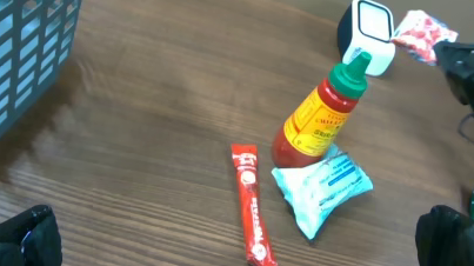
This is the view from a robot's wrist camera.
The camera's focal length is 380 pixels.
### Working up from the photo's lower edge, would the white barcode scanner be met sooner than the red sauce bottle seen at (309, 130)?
No.

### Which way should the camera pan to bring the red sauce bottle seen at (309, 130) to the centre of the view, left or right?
Right.

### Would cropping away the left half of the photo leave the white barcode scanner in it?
Yes.

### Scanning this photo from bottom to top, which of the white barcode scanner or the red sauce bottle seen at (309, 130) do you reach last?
The white barcode scanner.

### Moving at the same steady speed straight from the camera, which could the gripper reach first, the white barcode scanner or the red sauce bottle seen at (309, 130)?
The red sauce bottle.

